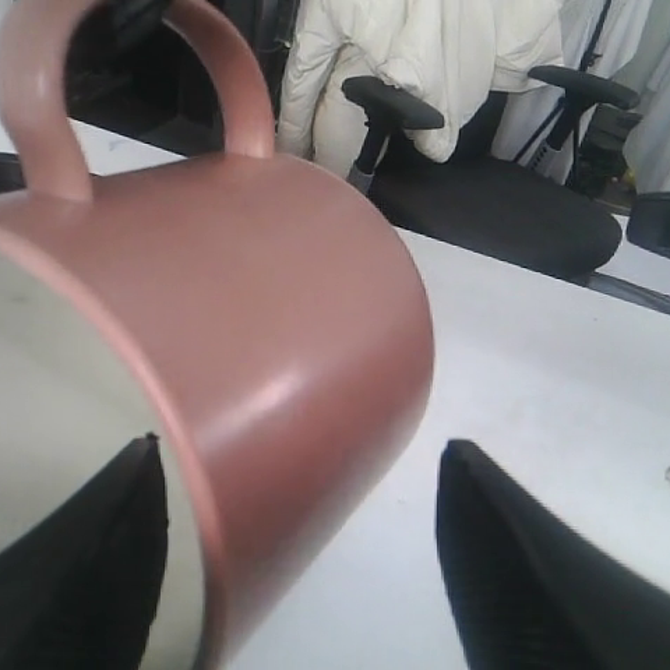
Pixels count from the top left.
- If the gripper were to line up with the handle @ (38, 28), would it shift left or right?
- Left.
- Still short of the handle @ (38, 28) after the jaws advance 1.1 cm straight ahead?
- Yes.
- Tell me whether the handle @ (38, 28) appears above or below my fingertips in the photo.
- Above.
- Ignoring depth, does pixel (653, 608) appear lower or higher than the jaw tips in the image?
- Lower.
